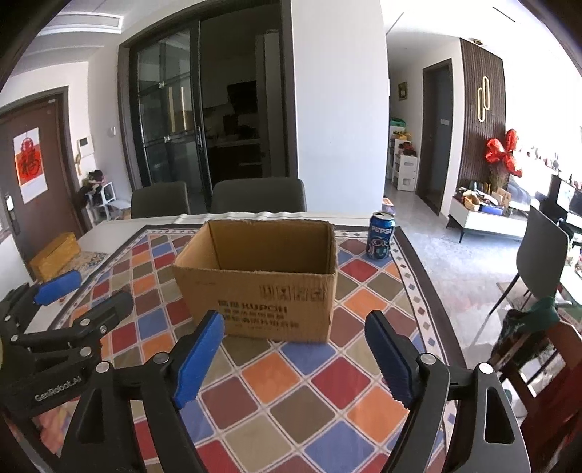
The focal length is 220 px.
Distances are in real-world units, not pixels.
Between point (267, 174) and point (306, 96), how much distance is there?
2.407 ft

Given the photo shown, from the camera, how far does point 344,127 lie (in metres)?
1.238

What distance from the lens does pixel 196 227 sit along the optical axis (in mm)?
736

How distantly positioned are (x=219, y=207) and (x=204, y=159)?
97.0cm

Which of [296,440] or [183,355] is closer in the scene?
[183,355]

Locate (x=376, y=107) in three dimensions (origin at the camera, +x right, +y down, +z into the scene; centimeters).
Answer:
(51.8, -90.1, 113.3)

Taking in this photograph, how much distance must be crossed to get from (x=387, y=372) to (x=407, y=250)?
0.539 m

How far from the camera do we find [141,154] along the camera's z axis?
1533 mm

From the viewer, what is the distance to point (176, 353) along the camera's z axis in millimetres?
78

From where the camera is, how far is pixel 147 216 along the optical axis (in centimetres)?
93.3

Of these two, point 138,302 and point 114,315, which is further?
point 138,302

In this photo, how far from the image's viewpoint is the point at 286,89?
1.127 metres

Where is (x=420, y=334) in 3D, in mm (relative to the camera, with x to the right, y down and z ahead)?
(225, 149, 333)

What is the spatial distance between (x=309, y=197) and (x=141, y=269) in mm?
1211

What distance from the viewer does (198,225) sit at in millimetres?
748

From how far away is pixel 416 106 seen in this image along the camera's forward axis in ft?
8.568

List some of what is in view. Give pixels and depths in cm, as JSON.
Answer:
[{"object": "Pepsi can", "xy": [381, 235], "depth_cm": 48.9}]

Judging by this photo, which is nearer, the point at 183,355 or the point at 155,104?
the point at 183,355
